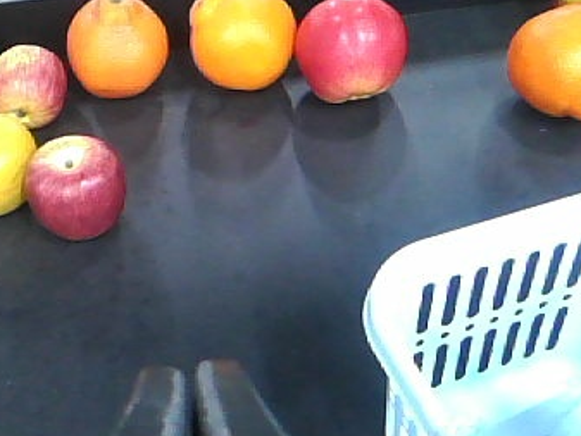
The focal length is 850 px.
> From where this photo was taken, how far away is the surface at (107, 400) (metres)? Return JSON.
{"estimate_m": 0.562}
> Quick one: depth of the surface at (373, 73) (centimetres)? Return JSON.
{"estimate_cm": 71.9}
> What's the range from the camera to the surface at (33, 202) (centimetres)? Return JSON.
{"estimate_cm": 62.1}
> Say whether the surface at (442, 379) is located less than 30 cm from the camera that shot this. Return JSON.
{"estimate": false}
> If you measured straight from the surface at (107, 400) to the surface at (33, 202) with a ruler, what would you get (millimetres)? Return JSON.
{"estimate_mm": 162}
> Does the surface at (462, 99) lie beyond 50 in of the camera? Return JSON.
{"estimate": false}
